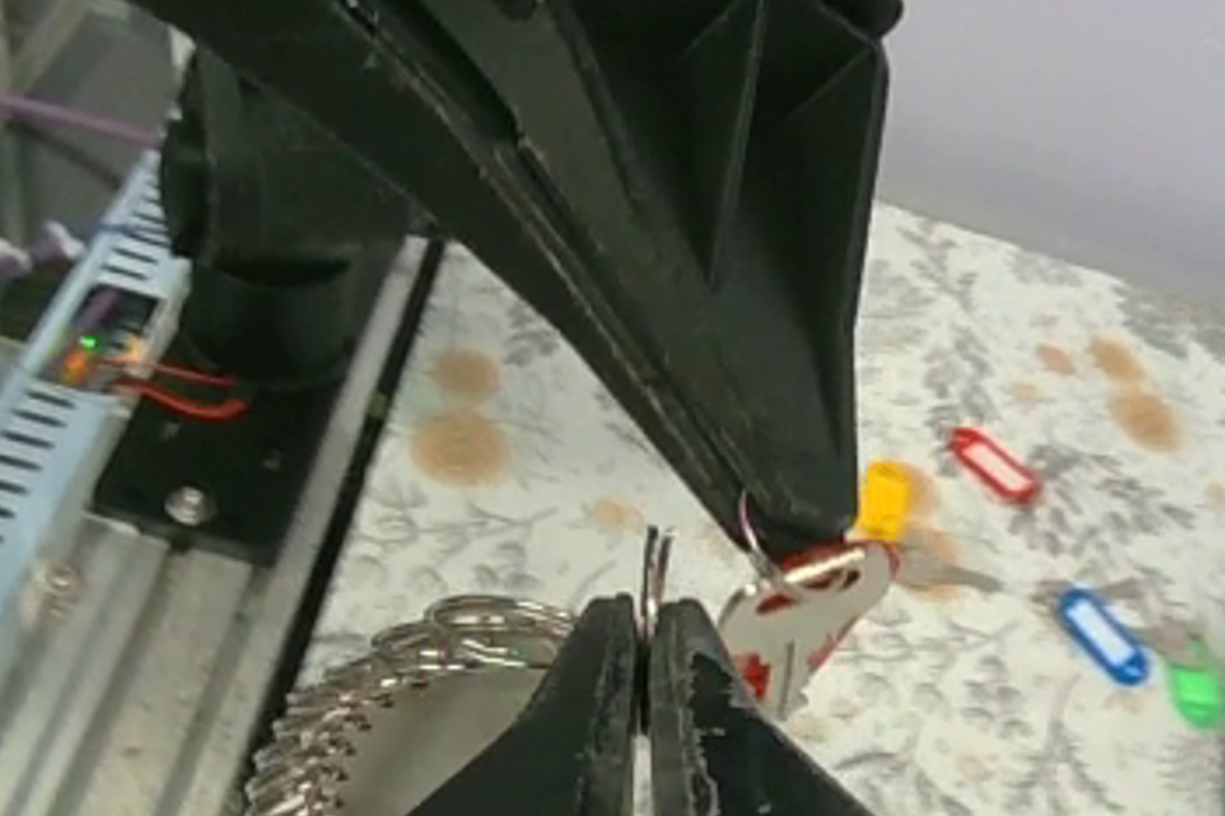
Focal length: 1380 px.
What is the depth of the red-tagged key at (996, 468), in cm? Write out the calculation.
Real size ~ 4.8 cm
Edges: (952, 434), (1035, 499)
Size in pixels = sqrt((1035 - 952)**2 + (499 - 434)**2) = 105 px
Depth = focal length * real size / size in pixels = 1380 * 4.8 / 105 = 63.1 cm
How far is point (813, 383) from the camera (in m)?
0.19
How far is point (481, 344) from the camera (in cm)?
59.7
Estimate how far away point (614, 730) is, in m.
0.11
